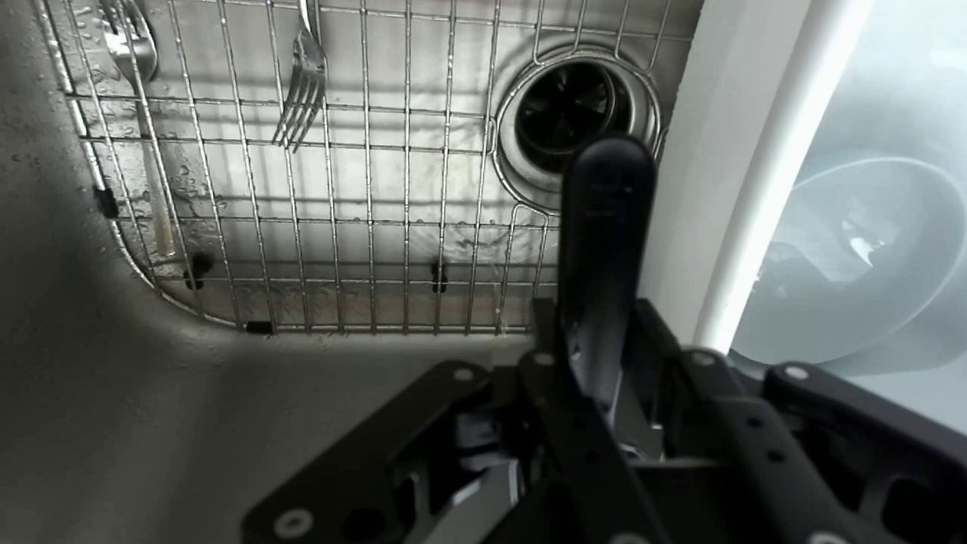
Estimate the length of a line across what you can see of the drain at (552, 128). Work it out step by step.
True size ≈ 12.3 cm
Edges: (494, 167), (644, 70)
Apparent size = √((644 − 494)² + (167 − 70)²) = 179 px
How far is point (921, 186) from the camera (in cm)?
37.0
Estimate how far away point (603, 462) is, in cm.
8.6
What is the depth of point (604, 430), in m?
0.095
